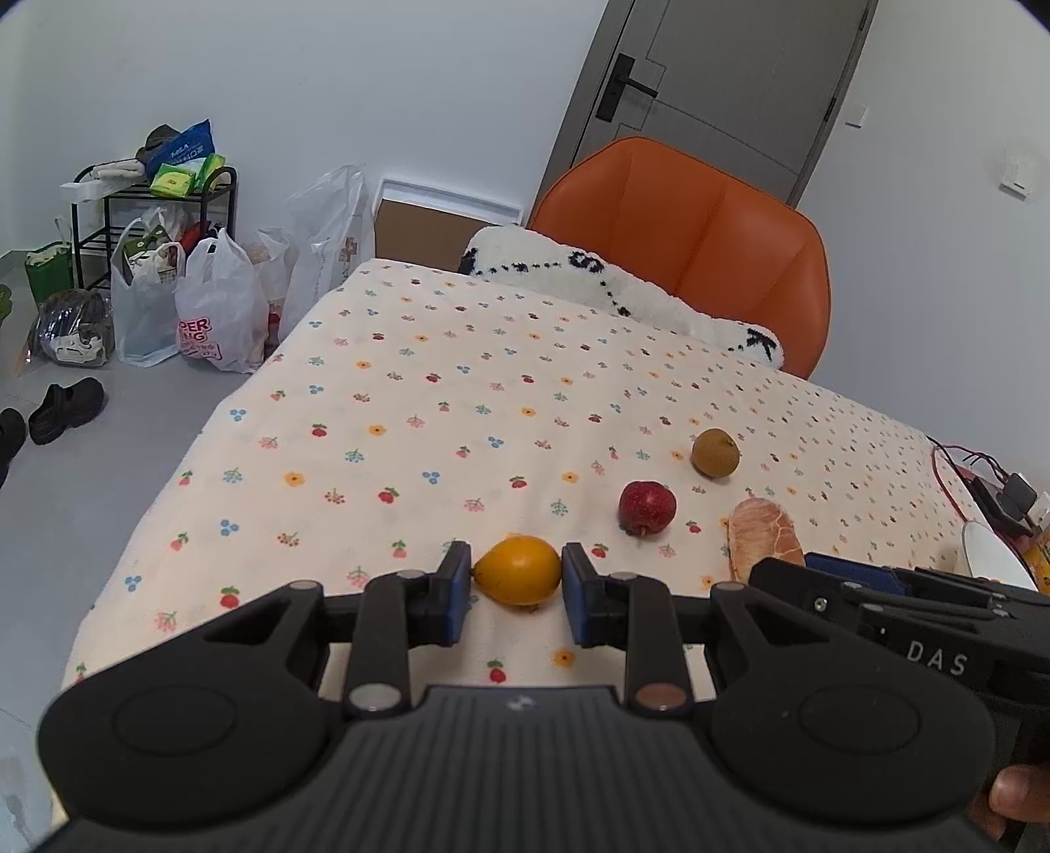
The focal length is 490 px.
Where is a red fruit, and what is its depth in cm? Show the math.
Pixel: (647, 504)
Opposite edges: (618, 508), (676, 508)
Size in pixels = 676 - 618 = 58 px
Physical size ≈ 2.5 cm
Distance = focal length · physical size / size in pixels = 490 · 2.5 / 58 = 21.1 cm
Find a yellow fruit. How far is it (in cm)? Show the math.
Pixel: (519, 573)
Opposite edges: (493, 598), (548, 544)
Size in pixels = √((548 - 493)² + (598 - 544)²) = 77 px
Physical size ≈ 2.5 cm
Distance = focal length · physical size / size in pixels = 490 · 2.5 / 77 = 15.9 cm
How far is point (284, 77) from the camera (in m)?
1.059
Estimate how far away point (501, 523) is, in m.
0.189
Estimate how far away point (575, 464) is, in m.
0.229
